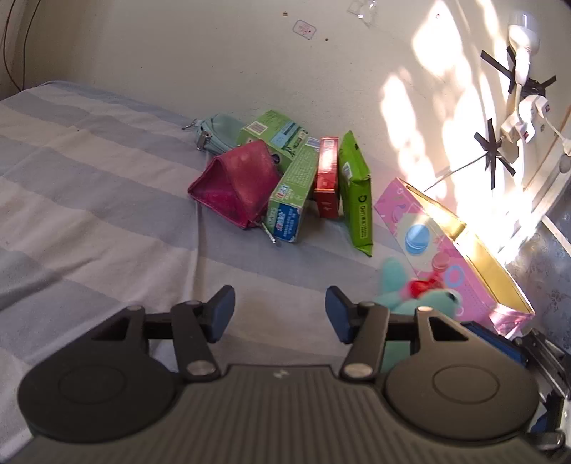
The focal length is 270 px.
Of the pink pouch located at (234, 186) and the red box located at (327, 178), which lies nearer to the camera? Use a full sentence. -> Of the pink pouch located at (234, 186) and the red box located at (327, 178), the shallower in depth is the pink pouch.
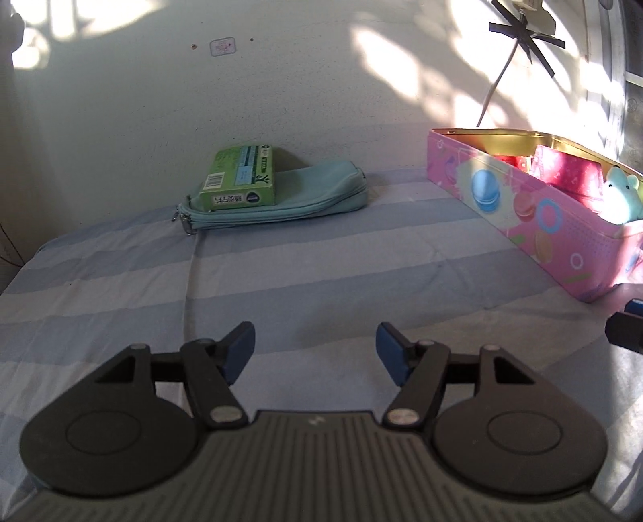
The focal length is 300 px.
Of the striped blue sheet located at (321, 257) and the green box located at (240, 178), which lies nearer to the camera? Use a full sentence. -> Of the striped blue sheet located at (321, 257) and the green box located at (240, 178), the shallower in depth is the striped blue sheet.
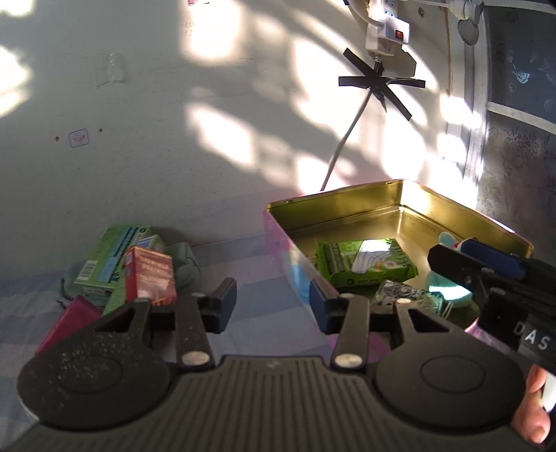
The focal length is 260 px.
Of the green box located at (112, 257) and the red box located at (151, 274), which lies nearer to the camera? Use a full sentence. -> Of the green box located at (112, 257) and the red box located at (151, 274), the shallower in depth is the red box.
